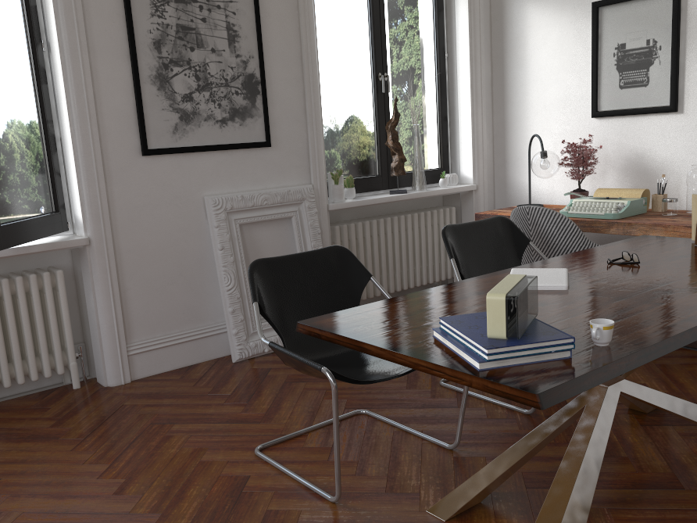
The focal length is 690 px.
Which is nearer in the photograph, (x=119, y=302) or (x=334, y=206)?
(x=119, y=302)

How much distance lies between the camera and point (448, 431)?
3200 millimetres

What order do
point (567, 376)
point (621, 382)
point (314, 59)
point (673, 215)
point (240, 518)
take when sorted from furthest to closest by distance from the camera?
point (314, 59)
point (673, 215)
point (621, 382)
point (240, 518)
point (567, 376)

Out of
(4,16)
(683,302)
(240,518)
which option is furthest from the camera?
(4,16)

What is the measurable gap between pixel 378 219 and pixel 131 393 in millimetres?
2382

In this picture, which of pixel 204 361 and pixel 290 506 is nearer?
pixel 290 506

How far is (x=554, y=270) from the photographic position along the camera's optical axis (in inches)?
112

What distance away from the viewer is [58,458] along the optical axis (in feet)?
10.4

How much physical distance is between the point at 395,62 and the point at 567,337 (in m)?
4.17

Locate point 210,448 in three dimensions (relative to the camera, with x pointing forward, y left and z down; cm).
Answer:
(317, 64, 86)

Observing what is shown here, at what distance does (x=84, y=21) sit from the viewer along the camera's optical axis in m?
3.82

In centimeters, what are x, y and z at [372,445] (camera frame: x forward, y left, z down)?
(310, -11, 83)

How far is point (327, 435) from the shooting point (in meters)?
3.24

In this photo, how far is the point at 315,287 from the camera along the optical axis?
3.13m

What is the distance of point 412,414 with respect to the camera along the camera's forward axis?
3415 millimetres

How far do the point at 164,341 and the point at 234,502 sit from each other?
70.9 inches

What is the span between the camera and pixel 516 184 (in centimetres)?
586

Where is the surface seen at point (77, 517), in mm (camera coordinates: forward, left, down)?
(2633, 1043, 984)

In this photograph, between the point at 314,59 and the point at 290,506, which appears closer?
the point at 290,506

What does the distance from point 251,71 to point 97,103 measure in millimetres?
1032

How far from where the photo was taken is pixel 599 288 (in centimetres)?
258

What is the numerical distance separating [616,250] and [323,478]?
5.70 ft

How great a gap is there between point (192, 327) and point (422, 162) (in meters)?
2.31
